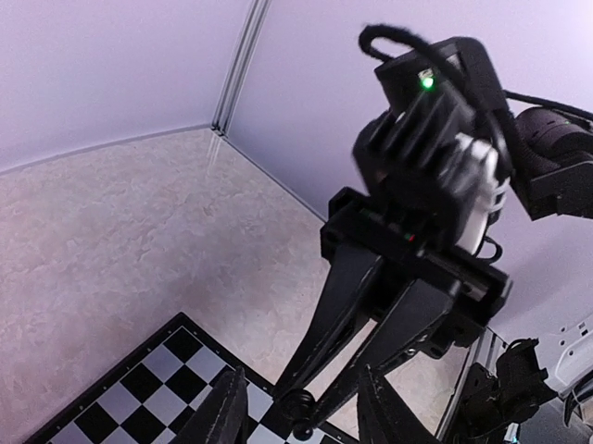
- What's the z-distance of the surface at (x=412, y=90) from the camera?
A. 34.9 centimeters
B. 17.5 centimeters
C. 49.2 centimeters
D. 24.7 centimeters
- B
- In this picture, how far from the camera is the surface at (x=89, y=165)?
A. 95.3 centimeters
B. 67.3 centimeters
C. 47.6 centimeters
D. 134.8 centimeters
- C
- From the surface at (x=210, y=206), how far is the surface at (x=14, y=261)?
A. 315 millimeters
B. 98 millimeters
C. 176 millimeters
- A
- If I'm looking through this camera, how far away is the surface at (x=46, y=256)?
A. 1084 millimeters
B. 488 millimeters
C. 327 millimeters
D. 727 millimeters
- C
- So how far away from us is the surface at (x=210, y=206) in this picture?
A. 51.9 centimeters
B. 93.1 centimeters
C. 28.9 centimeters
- A
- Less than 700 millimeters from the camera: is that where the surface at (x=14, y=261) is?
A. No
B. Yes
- B
